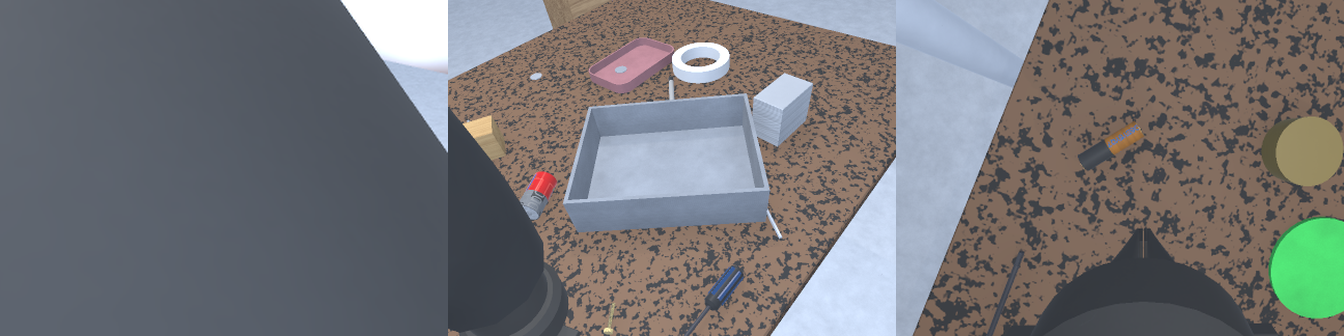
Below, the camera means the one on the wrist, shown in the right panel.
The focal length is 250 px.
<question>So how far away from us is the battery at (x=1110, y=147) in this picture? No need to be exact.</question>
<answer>186mm</answer>
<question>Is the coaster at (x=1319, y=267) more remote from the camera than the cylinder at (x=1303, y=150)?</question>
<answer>yes</answer>
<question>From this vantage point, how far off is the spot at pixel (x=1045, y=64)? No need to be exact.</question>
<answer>195mm</answer>
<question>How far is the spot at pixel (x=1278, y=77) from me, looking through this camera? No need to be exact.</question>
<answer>183mm</answer>
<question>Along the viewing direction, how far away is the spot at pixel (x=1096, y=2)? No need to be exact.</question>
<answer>186mm</answer>
